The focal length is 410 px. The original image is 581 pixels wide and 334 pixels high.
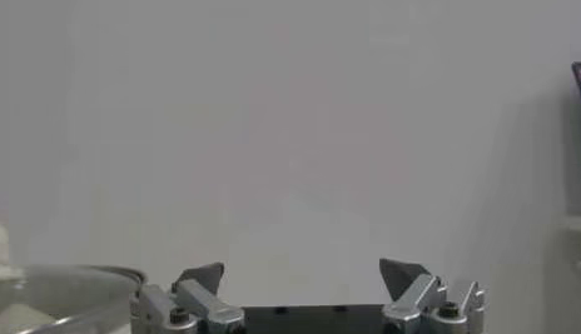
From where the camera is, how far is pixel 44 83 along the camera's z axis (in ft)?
2.150

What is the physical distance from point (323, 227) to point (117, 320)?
1.310ft

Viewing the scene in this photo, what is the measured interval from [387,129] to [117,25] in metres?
0.459

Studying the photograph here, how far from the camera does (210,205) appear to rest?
25.49 inches

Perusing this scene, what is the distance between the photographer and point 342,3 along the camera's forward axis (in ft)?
2.157

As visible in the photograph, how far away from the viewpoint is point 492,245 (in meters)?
0.642

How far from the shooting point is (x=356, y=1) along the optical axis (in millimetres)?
658

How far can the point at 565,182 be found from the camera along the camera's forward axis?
65.2 cm

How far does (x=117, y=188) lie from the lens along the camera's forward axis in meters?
0.646

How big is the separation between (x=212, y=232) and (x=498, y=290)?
459 mm

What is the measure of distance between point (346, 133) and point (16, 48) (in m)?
0.541

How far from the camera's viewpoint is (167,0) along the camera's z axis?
2.161 ft

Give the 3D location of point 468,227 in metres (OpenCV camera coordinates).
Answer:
(0.281, 0.095, 0.643)

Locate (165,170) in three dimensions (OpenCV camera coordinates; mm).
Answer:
(-196, 6, 649)

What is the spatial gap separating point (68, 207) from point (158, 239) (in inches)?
5.93

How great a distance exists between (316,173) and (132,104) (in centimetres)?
31.2

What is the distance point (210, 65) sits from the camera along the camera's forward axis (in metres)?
0.655

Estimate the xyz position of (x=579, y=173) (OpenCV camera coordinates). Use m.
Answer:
(0.463, 0.010, 0.654)
